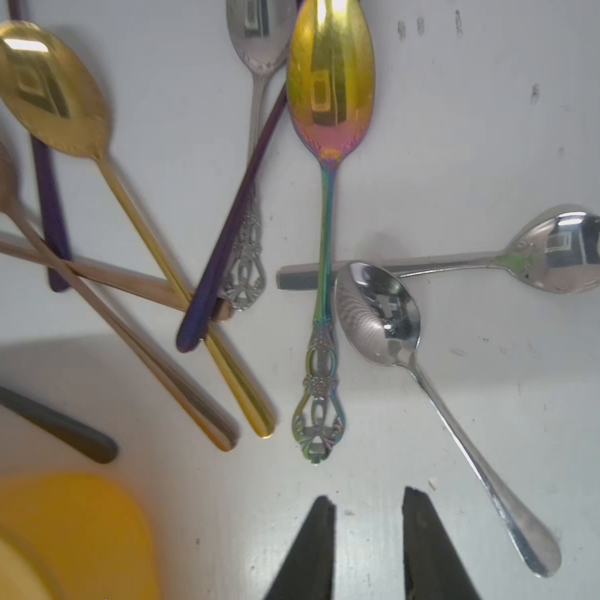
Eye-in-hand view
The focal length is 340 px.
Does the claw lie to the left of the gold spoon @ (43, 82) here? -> no
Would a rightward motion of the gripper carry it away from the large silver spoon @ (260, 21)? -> yes
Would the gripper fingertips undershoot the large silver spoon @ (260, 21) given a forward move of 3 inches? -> yes
